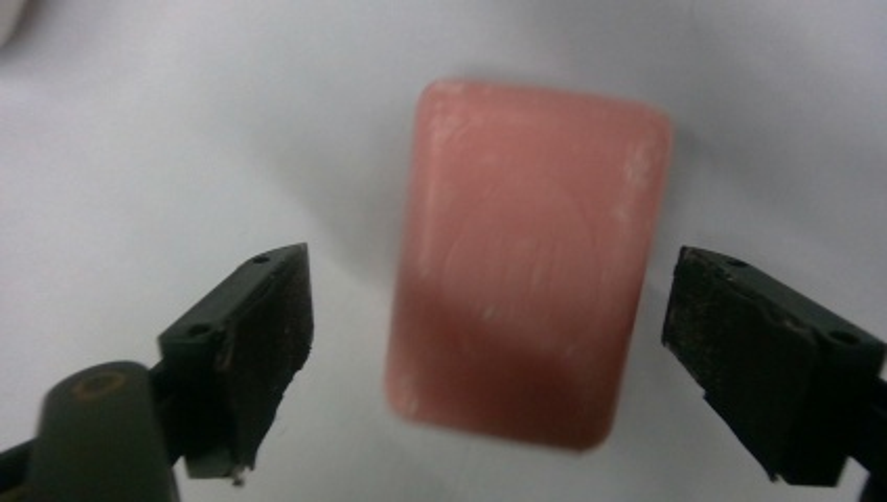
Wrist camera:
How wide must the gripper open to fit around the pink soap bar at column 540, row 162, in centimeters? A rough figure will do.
5

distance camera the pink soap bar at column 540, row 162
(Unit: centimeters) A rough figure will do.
9

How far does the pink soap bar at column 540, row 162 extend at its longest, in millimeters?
74

